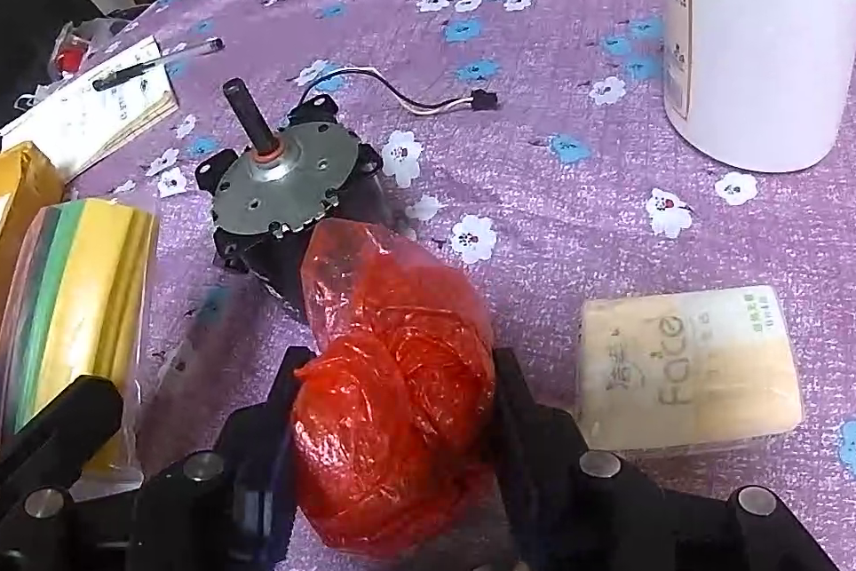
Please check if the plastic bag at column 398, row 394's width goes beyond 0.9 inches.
Yes
